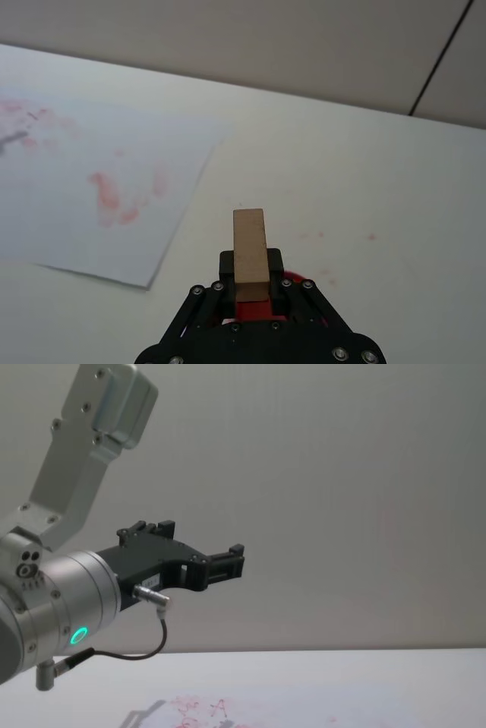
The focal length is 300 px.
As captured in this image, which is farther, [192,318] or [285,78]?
[285,78]

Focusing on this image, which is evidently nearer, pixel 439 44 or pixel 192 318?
pixel 192 318

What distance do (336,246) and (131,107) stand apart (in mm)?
274

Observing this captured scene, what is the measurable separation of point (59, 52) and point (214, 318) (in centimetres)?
47.8

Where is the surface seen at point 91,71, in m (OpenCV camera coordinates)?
(-0.205, -0.149, 0.397)

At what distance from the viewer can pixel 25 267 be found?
0.737 ft

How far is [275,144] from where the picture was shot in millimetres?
332

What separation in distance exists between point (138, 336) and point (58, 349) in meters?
0.050

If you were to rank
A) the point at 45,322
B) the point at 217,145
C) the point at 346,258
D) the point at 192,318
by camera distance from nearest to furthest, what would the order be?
the point at 192,318
the point at 45,322
the point at 346,258
the point at 217,145

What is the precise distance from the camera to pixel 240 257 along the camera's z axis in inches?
6.18

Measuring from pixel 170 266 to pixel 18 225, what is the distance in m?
0.136

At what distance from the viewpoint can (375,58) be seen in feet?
1.265

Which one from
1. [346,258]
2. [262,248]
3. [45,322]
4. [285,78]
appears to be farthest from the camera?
[285,78]

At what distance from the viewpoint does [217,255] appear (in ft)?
0.797

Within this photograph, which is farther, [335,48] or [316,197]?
[335,48]

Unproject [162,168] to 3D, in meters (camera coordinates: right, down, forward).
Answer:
(-0.081, -0.013, 0.297)

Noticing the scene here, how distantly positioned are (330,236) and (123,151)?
0.721 feet

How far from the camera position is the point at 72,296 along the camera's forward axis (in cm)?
21.3

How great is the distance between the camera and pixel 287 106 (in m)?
0.383

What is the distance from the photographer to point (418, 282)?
0.241 metres

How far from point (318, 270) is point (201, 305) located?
134 millimetres

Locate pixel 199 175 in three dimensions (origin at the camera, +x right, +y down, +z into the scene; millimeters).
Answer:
(-45, -6, 295)

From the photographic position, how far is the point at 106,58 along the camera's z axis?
0.434 meters
